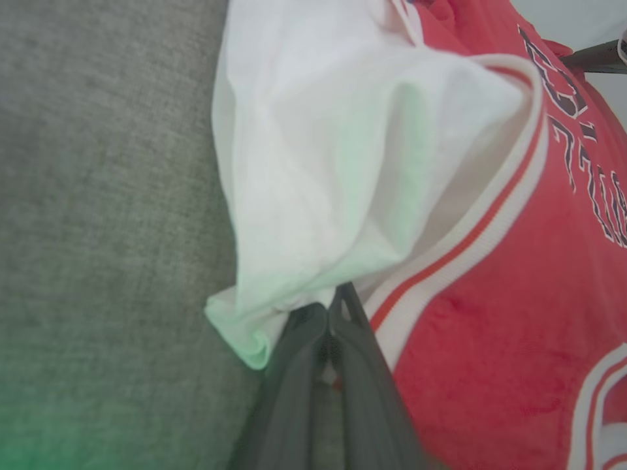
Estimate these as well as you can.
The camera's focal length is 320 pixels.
Q: How far off is point (211, 271) from whoever took this picture? Answer in a sentence.
A: Point (211, 271) lies at roughly 3.2 inches from the camera.
Q: Please report the distance between the lens and point (144, 74). Answer in a sentence.
A: The camera sees point (144, 74) at a depth of 3.0 inches.
Q: What's the camera's distance to point (41, 147)? Answer in a sentence.
A: Point (41, 147) sits 2.6 inches from the camera.
